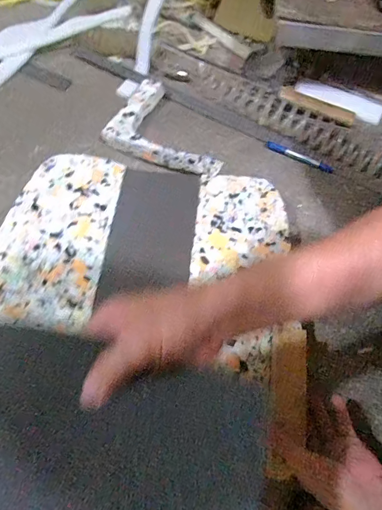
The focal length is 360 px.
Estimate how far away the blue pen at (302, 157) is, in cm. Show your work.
Edge pixels: (265, 143), (333, 171)
True span across the line of sight ≈ 14.1 cm
Apparent span = sqrt((333 - 265)^2 + (171 - 143)^2) = 74 px
Depth = focal length * true span / apparent span = 360 * 14.1 / 74 = 68.6 cm
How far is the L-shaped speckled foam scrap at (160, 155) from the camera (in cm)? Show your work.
Edge pixels: (128, 98), (218, 174)
True span across the line of sight ≈ 22.2 cm
Apparent span = sqrt((218 - 128)^2 + (174 - 98)^2) = 118 px
Depth = focal length * true span / apparent span = 360 * 22.2 / 118 = 67.7 cm
